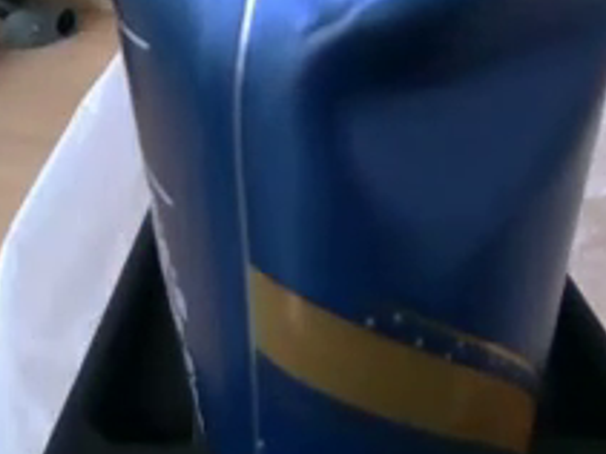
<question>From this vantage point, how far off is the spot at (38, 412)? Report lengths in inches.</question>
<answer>about 6.7 inches</answer>
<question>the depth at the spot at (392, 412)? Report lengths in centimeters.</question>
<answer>about 6.3 centimeters</answer>
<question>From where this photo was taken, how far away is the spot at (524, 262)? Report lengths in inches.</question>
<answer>about 2.4 inches</answer>
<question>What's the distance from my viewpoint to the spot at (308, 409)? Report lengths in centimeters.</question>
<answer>about 6.2 centimeters</answer>
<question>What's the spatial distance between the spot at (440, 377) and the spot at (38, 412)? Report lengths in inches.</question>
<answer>about 4.9 inches</answer>
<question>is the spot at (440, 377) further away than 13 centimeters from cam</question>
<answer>nope</answer>
